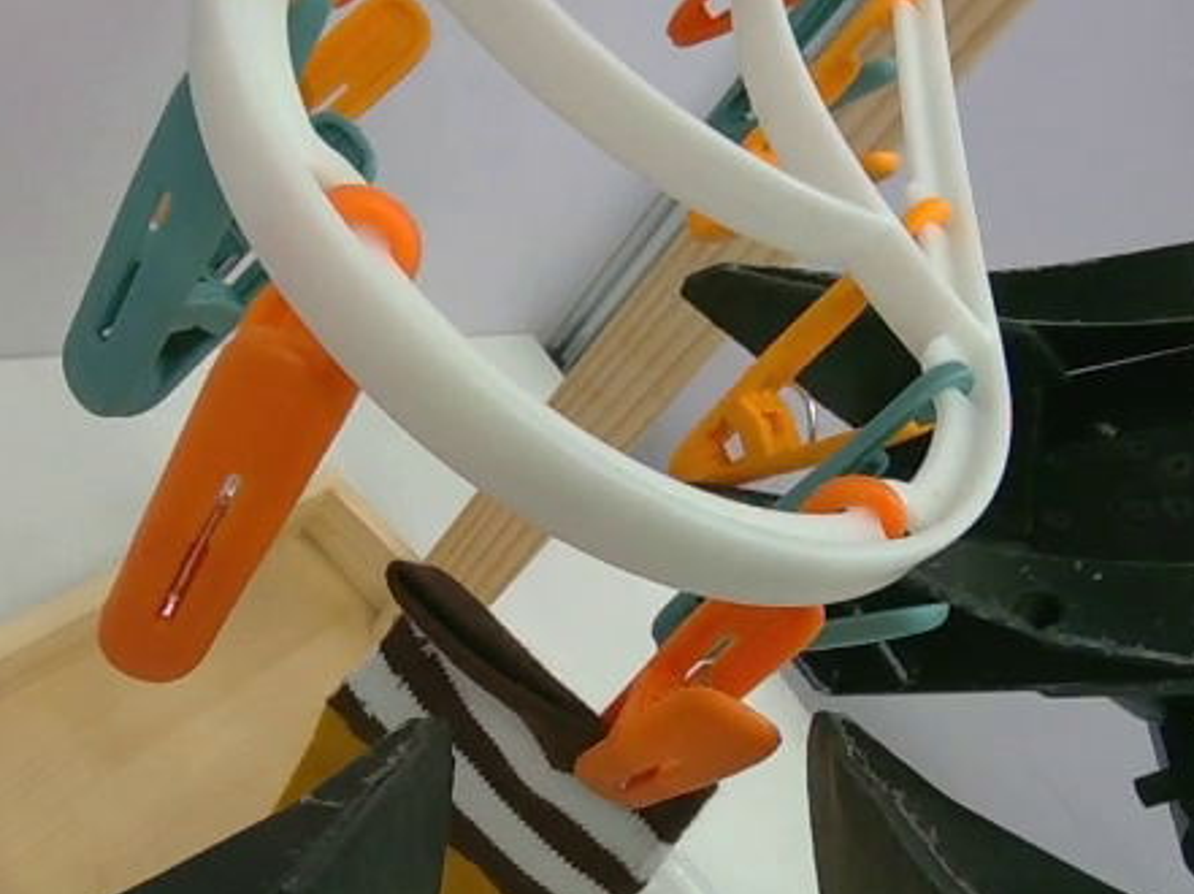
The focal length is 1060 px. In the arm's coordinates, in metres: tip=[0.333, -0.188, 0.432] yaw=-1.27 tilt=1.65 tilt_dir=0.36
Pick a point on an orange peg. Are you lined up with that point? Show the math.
Orange peg: at (678, 730)
Where the gripper would land, going straight down: below the picture
Gap right in the picture: about 0.013 m
Gap up in the picture: about 0.011 m
Picture right, in the arm's axes = (cos(yaw), sin(yaw)) = (cos(-1.27), sin(-1.27)) = (0.296, -0.955)
Picture up, in the arm's axes = (-sin(yaw), cos(yaw)) = (0.955, 0.296)
Move = gap right * picture right + gap up * picture up = 0.013 * (0.296, -0.955) + 0.011 * (0.955, 0.296) = (0.014, -0.009) m
New position = tip + move = (0.333, -0.188) + (0.014, -0.009) = (0.347, -0.197) m
Length of the move = sqrt(0.014^2 + (-0.009)^2) = 0.017 m
Lined up (within 0.02 m)? 0.017 < 0.02, so yes
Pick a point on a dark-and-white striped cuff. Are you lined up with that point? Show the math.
Dark-and-white striped cuff: at (529, 762)
Where the gripper would land, going straight down: below the picture
Gap right in the picture: about 0.003 m
Gap up in the picture: about 0.021 m
Picture right, in the arm's axes = (cos(yaw), sin(yaw)) = (cos(-1.27), sin(-1.27)) = (0.296, -0.955)
Picture up, in the arm's axes = (-sin(yaw), cos(yaw)) = (0.955, 0.296)
Move = gap right * picture right + gap up * picture up = 0.003 * (0.296, -0.955) + 0.021 * (0.955, 0.296) = (0.021, 0.003) m
New position = tip + move = (0.333, -0.188) + (0.021, 0.003) = (0.354, -0.185) m
Length of the move = sqrt(0.021^2 + 0.003^2) = 0.021 m
Lined up (within 0.02 m)? 0.021 >= 0.02, so no
